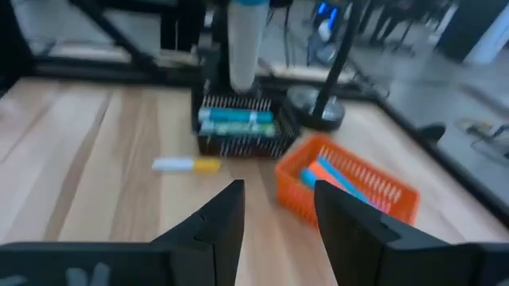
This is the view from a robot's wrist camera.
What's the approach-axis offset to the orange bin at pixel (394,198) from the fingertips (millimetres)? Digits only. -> 186
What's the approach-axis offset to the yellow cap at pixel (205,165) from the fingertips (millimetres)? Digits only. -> 222
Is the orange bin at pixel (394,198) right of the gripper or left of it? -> right
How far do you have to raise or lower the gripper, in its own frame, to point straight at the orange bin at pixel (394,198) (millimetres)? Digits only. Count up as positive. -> -124
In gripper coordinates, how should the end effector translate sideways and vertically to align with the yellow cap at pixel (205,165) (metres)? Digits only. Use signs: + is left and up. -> [+0.08, -0.09]
